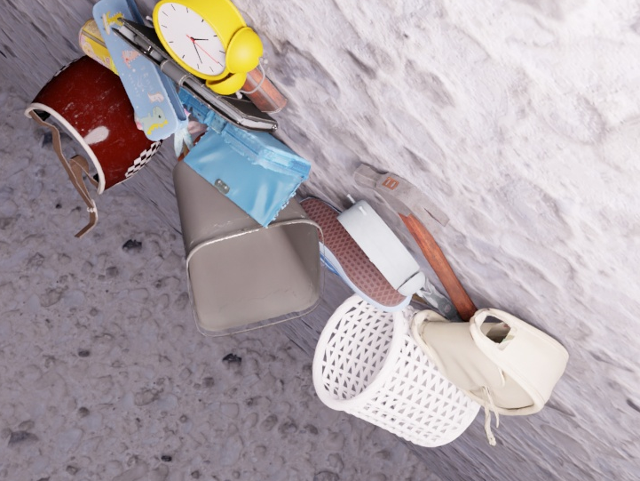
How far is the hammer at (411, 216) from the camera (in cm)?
102.3
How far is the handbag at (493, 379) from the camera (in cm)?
105.1
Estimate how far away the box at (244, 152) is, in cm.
111.8
